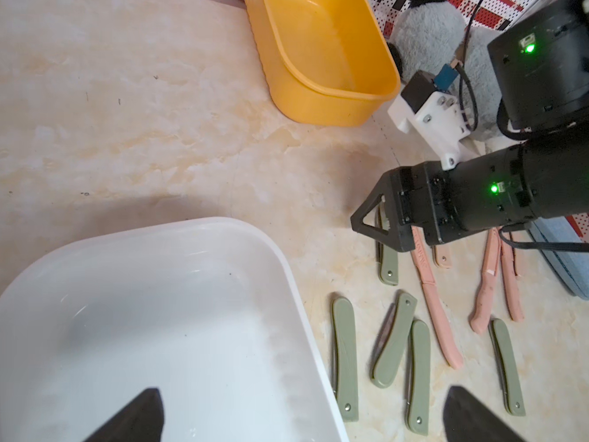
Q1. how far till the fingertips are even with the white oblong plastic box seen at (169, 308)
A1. 12.2 cm

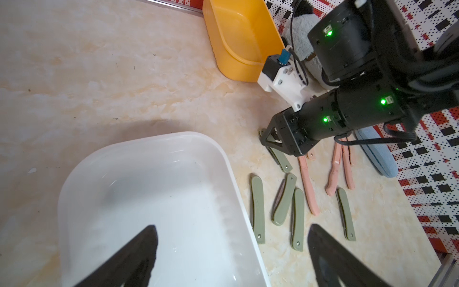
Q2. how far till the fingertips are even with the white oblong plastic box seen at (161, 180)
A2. 11.9 cm

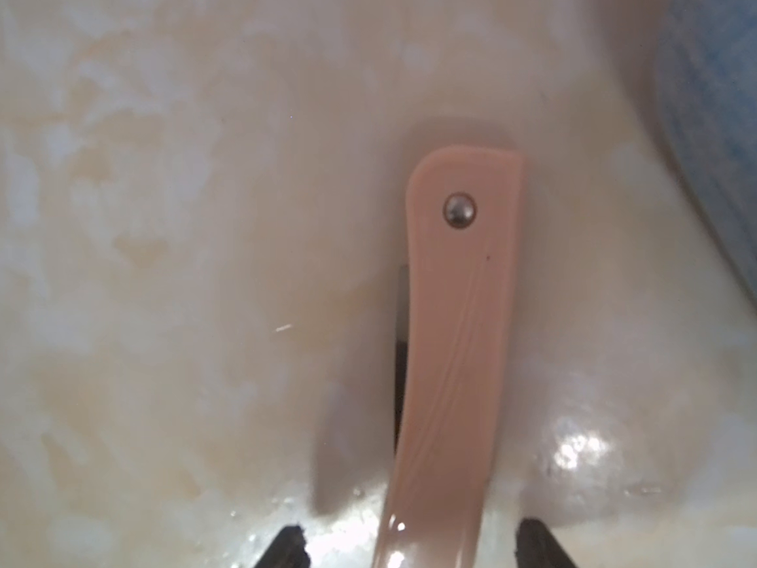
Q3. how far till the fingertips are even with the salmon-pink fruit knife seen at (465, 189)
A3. 2.4 cm

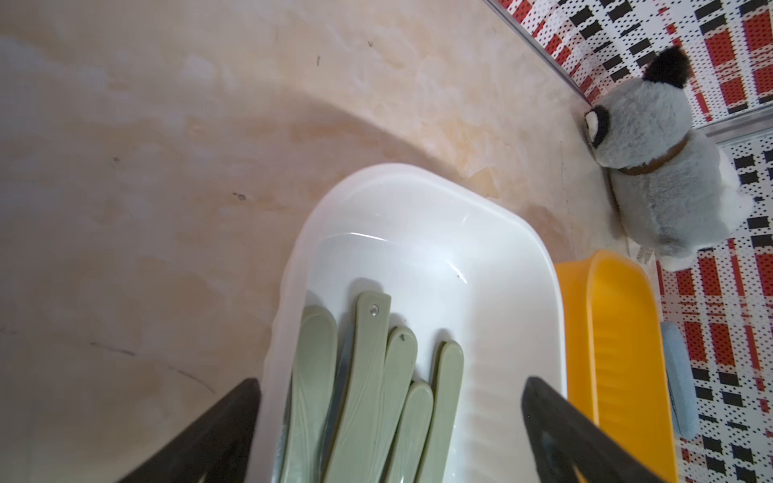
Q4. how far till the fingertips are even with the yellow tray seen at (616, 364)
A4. 14.8 cm

